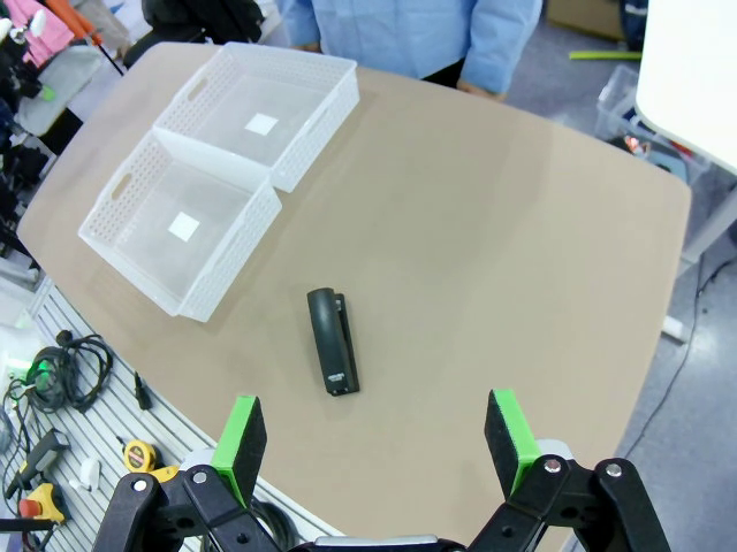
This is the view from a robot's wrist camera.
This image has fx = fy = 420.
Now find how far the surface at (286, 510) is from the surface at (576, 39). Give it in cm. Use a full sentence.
Going straight from the surface at (576, 39) to the surface at (286, 510) covers 235.3 cm.
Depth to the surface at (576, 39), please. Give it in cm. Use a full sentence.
In this image, the depth of the surface at (576, 39) is roughly 174.1 cm.
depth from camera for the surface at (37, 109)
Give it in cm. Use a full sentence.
The surface at (37, 109) has a depth from the camera of 57.6 cm.
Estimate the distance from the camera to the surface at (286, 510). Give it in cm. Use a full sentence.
From where the picture was taken, the surface at (286, 510) is about 55.1 cm away.
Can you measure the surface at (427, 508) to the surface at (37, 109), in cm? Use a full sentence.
The direct distance between the surface at (427, 508) and the surface at (37, 109) works out to 93.4 cm.
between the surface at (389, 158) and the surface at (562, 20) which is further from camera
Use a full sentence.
Of the two, the surface at (389, 158) and the surface at (562, 20), the farther is the surface at (562, 20).
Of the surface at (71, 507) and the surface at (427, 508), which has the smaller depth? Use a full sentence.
For the surface at (71, 507) versus the surface at (427, 508), closer to the camera is the surface at (427, 508).
